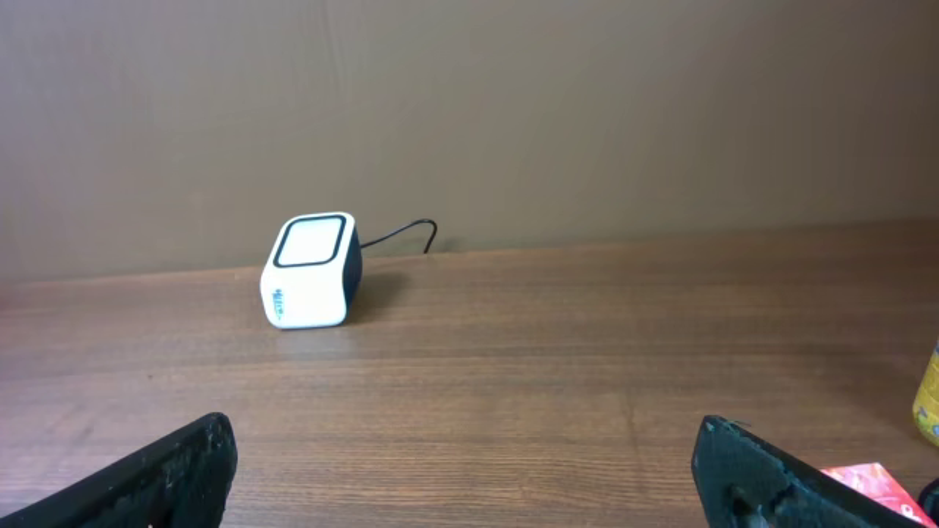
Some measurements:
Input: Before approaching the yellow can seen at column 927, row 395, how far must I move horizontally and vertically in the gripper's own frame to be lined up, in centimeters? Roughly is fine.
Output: It's 29 centimeters to the right and 13 centimeters down.
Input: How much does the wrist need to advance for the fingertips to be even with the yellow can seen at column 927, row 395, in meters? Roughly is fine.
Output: It's 0.16 meters.
